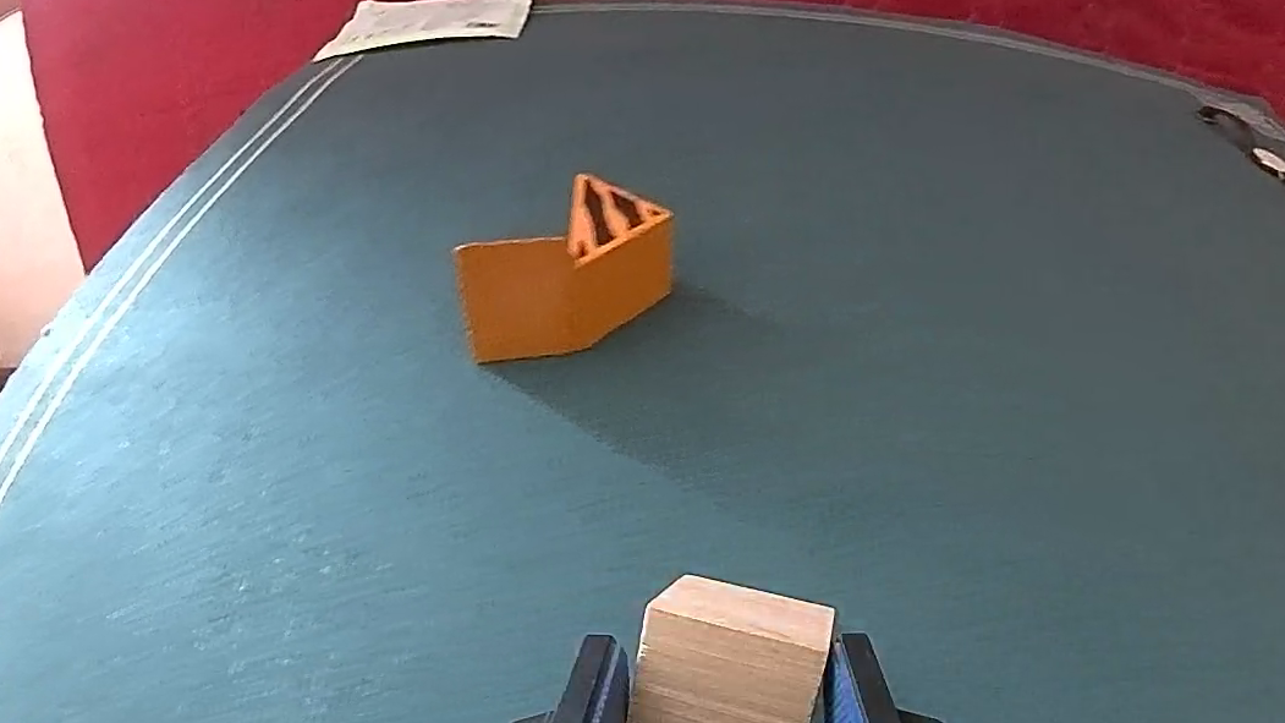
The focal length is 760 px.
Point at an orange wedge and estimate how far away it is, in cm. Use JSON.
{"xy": [563, 284], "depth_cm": 19.7}
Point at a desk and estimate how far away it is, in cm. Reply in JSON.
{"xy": [1036, 360], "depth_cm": 22.8}
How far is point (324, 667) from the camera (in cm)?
14.5
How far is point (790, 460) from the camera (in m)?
0.193
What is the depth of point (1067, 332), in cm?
24.0
